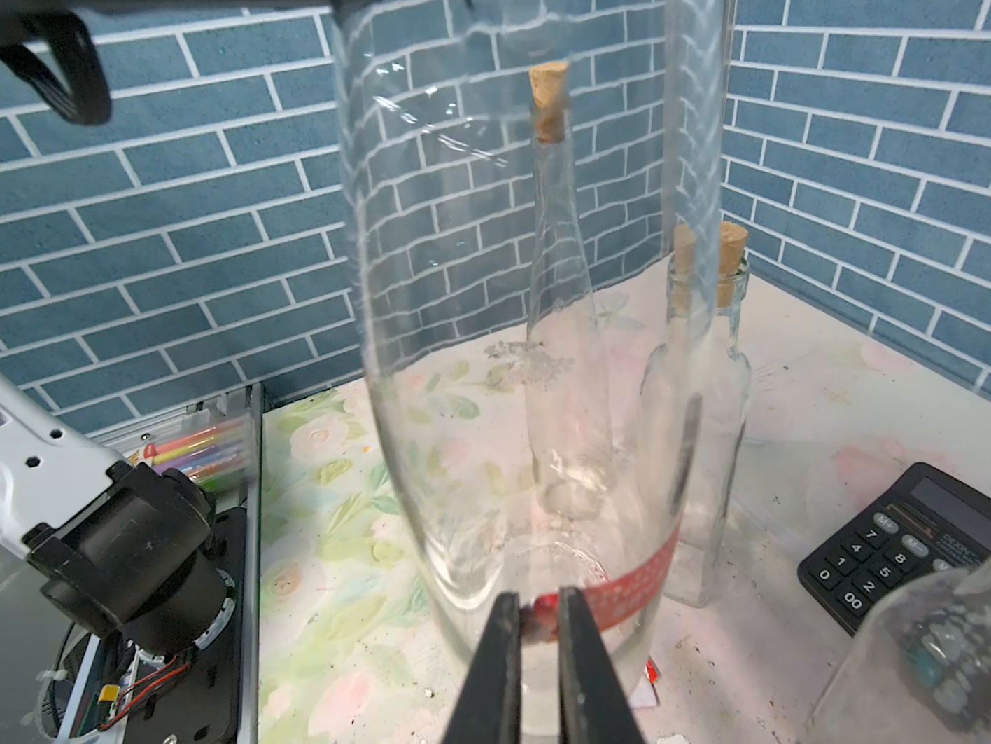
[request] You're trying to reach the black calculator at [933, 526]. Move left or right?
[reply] right
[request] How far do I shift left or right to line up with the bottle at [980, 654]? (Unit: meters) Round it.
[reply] 0.14m to the right
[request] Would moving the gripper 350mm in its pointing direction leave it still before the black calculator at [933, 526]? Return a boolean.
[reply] false
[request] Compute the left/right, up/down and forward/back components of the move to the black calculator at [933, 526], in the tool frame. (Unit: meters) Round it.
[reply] 0.31m to the right; 0.20m down; 0.21m forward
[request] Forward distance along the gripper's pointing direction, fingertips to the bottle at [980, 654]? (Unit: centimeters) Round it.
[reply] 3cm
